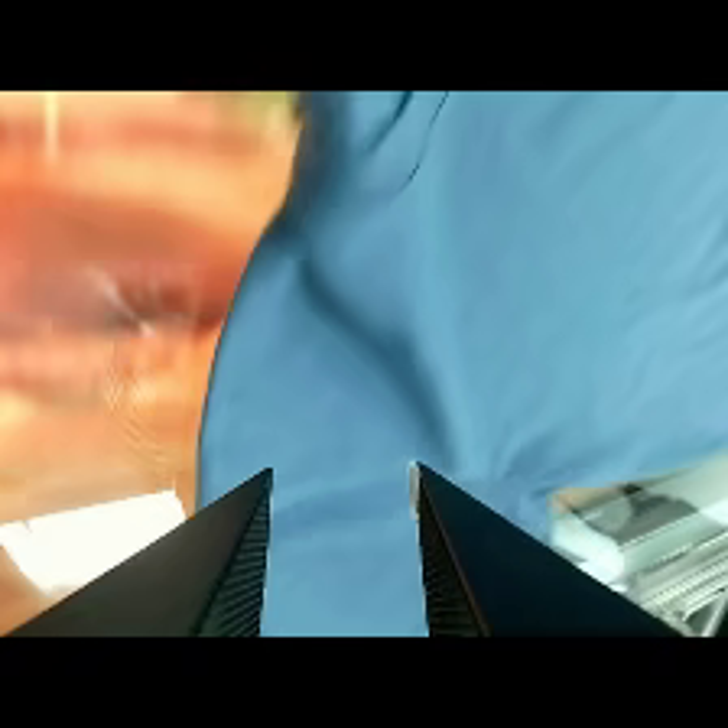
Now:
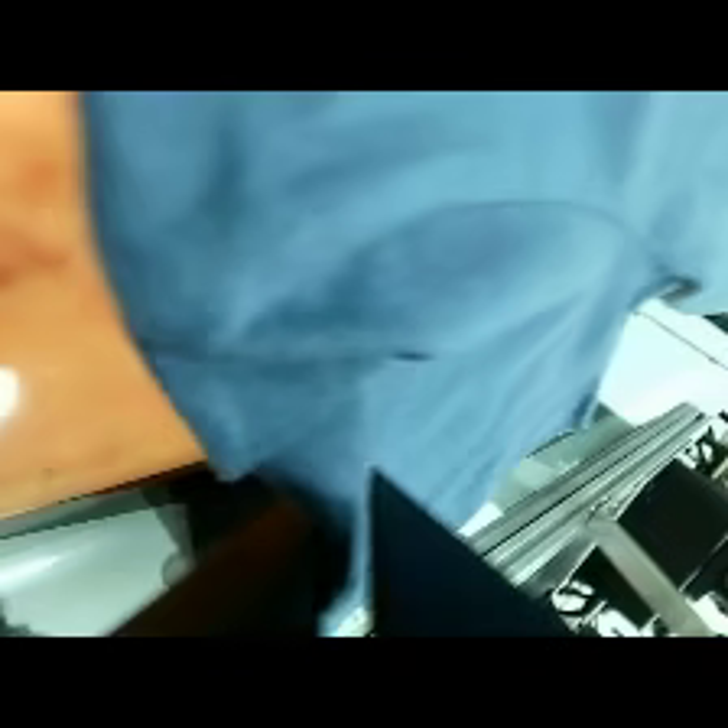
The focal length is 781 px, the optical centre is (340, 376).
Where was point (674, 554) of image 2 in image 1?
out of view
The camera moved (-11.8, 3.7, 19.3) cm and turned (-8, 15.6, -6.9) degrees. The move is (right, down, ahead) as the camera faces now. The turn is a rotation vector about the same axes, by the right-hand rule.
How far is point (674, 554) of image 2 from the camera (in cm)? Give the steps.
In image 1: out of view, so can't triangulate
Depth ≈ 62.8 cm
